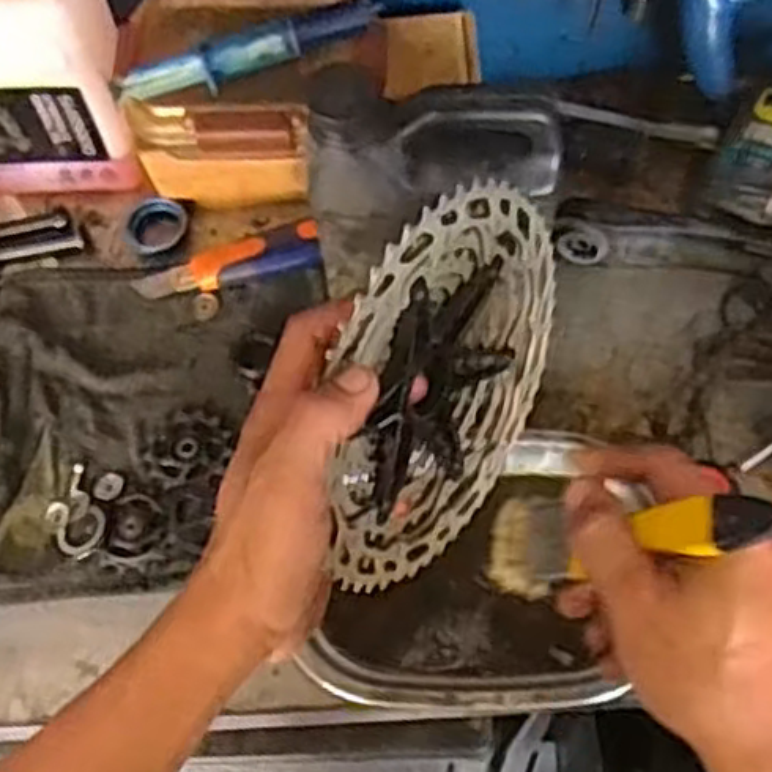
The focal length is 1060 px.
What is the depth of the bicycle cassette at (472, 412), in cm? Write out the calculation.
Edges: (521, 191), (341, 589)
Physical span ≈ 21.1 cm
Apparent span = √((521 - 341)² + (589 - 191)²) = 437 px
Depth = focal length · physical span / apparent span = 1060 · 21.1 / 437 = 51.2 cm
